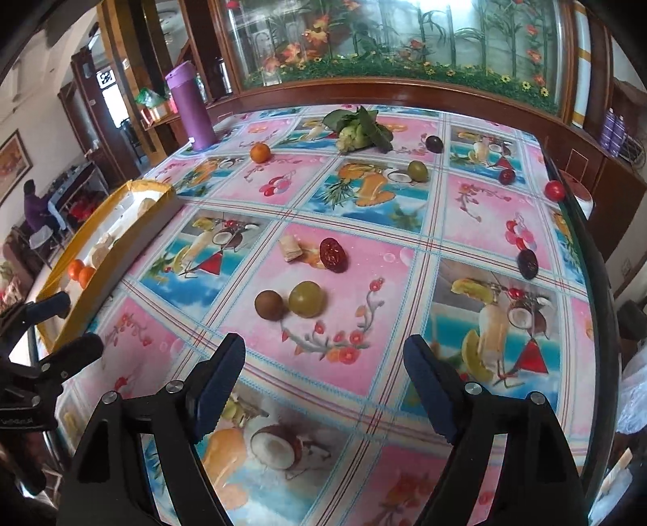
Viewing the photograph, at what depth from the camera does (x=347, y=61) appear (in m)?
0.902

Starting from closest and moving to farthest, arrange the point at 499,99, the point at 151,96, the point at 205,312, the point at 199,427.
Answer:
the point at 199,427
the point at 205,312
the point at 499,99
the point at 151,96

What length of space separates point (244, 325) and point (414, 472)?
0.512ft

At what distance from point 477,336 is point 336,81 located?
1.239 meters

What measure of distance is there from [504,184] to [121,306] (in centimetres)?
49.2

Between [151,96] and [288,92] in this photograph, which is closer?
[288,92]

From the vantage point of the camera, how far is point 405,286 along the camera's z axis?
18.1cm

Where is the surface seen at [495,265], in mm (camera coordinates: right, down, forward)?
(150, -4, 177)

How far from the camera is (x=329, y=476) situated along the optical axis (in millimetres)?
106

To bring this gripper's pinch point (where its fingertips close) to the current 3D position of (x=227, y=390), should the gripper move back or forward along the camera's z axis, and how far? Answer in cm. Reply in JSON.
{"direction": "back", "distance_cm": 4.3}

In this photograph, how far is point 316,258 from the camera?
0.694 ft

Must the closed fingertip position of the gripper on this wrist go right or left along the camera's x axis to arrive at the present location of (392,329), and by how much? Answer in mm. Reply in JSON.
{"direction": "right", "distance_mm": 47}

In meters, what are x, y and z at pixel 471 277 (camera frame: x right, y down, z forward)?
(0.121, 0.006, 0.175)

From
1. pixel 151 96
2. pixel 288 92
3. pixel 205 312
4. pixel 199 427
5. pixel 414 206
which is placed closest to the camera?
pixel 199 427

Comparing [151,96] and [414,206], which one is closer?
[414,206]

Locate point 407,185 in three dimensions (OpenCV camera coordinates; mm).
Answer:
(98, -96, 261)

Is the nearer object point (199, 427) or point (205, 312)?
point (199, 427)

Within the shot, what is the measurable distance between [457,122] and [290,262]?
376 mm

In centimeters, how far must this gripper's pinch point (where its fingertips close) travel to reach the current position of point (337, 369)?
3.5

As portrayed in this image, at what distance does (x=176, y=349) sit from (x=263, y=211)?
169 millimetres

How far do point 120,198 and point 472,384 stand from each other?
1.748ft

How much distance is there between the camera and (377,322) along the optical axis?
0.167 m

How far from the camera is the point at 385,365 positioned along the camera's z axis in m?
0.147

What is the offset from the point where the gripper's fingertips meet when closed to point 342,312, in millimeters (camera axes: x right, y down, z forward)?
(14, -6, 46)

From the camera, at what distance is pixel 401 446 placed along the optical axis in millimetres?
112

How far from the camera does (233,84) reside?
1156 mm

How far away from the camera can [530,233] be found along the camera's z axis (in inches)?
7.52
